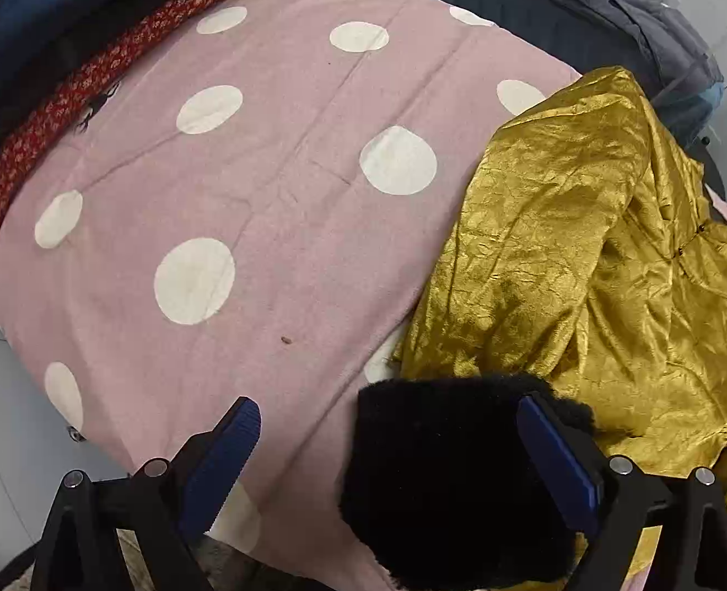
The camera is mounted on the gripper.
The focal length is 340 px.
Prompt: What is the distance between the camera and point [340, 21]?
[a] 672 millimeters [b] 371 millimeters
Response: b

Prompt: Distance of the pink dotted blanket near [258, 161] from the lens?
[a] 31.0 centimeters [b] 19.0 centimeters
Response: a

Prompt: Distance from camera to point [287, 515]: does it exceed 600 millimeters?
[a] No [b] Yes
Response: a

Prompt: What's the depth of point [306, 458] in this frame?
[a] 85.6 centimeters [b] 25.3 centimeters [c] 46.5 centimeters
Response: b

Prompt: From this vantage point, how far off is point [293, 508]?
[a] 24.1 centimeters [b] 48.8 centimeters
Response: a

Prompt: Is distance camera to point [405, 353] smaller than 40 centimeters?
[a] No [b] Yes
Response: b

